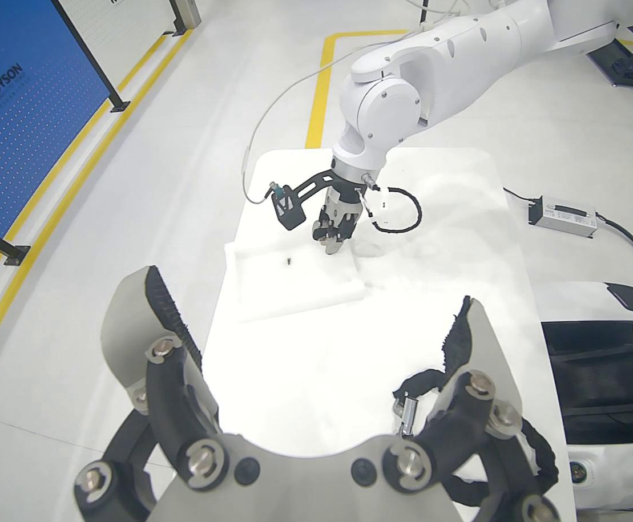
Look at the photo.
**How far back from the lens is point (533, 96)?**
185 cm

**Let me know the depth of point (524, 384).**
42 cm

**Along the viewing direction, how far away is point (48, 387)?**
107 cm

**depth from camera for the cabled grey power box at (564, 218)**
124 cm

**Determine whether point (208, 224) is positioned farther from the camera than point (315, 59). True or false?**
false

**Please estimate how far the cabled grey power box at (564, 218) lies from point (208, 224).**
176 cm

